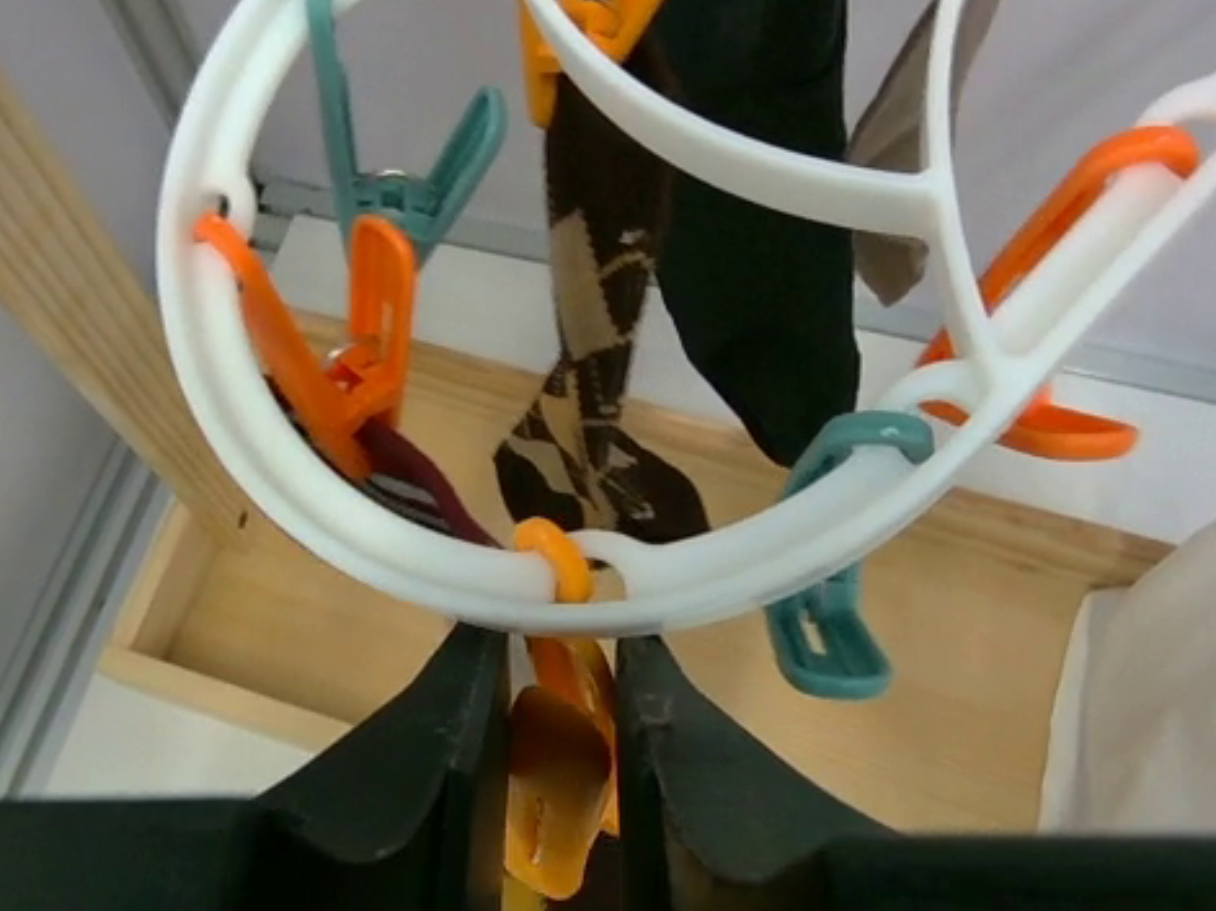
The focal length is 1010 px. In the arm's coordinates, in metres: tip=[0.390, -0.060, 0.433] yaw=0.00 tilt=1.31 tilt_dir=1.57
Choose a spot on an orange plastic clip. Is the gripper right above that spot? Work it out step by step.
Orange plastic clip: at (564, 731)
Going straight down, the gripper lands at: (556, 629)
Gap right in the picture ≈ 0.001 m
Gap up in the picture ≈ -0.017 m
Picture right, in the arm's axes = (cos(yaw), sin(yaw)) = (cos(0.00), sin(0.00)) = (1.000, 0.000)
Picture up, in the arm's axes = (-sin(yaw), cos(yaw)) = (0.000, 1.000)
Move = gap right × picture right + gap up × picture up = 0.001 × (1.000, 0.000) + (-0.017) × (0.000, 1.000) = (0.001, -0.017) m
Goal = tip + move = (0.390, -0.060) + (0.001, -0.017) = (0.391, -0.077) m
Distance to move = √(0.001² + (-0.017)²) = 0.017 m
Lined up (within 0.02 m)? 0.017 < 0.02, so yes
